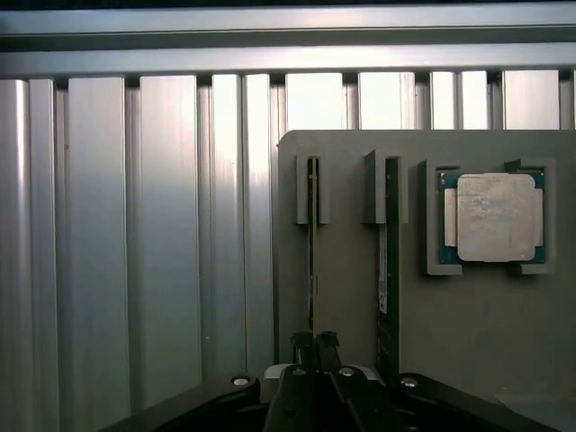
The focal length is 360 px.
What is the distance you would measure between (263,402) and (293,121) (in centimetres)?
14.2

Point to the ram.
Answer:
(311, 243)

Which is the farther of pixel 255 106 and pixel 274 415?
pixel 255 106

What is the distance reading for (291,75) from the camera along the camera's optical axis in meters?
0.194

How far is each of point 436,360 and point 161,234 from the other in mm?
162

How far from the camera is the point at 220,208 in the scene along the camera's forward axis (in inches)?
7.64

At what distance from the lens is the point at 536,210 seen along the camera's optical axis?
173mm

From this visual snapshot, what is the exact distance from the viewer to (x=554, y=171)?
174 millimetres

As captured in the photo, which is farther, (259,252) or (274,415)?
(259,252)

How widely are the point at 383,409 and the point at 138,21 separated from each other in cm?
21.6

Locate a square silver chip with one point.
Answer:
(498, 218)

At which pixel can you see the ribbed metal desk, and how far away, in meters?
[135, 271], 0.194 meters

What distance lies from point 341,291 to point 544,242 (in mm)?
103

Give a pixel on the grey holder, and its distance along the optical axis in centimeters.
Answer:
[350, 287], 18.5 centimeters

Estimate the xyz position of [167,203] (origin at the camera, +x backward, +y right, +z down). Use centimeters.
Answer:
(-19.4, -6.5, -0.9)

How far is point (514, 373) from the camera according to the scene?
18.5 centimetres

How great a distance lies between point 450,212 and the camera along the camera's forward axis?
17.3 cm

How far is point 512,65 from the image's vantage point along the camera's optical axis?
194mm

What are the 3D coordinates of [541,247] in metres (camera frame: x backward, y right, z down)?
(-0.174, 0.126, 0.014)

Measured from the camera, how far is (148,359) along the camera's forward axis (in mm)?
192
